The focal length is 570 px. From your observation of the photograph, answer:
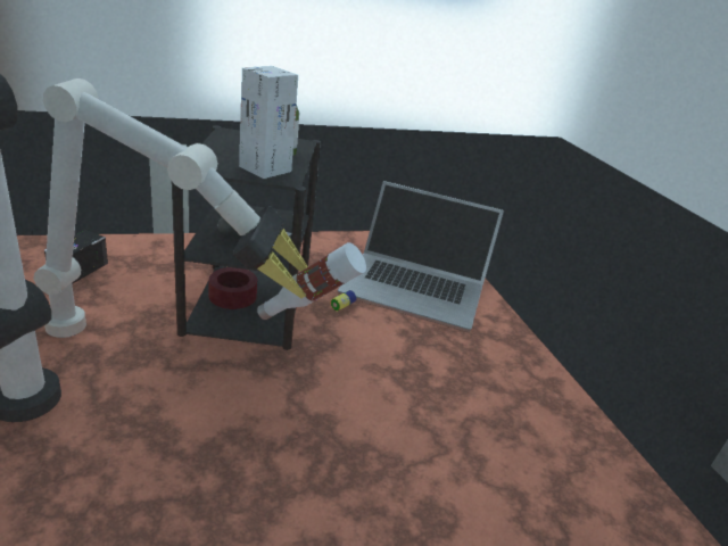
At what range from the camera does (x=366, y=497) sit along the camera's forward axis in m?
0.94

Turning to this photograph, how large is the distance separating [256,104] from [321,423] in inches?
23.66

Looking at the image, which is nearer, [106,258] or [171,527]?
[171,527]

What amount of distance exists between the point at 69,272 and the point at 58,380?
224 mm

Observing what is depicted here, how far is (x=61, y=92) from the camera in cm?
91.2

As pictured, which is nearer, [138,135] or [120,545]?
[120,545]

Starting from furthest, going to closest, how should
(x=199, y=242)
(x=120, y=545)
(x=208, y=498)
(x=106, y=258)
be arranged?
(x=106, y=258) > (x=199, y=242) > (x=208, y=498) > (x=120, y=545)

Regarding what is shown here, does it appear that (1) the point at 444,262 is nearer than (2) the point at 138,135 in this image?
No

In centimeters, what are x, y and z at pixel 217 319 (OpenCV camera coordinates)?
(-33.3, 10.5, 129.0)

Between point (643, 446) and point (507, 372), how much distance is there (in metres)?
1.57

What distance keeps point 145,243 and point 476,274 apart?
0.92 m

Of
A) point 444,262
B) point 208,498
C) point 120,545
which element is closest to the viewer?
point 120,545

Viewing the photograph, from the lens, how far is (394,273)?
5.142ft

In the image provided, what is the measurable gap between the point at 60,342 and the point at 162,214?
1.58m

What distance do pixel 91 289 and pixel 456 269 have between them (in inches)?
37.07

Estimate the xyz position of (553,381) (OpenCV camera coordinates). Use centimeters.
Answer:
(42.6, 24.4, 127.2)

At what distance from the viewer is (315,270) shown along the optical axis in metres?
1.01

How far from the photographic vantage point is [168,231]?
2.70 metres

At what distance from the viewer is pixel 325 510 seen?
0.91 metres

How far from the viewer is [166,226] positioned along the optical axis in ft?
8.80

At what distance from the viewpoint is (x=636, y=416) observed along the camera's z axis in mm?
2624

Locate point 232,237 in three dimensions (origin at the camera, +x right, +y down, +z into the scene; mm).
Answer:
(-289, -79, 1246)

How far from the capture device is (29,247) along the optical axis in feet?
4.76
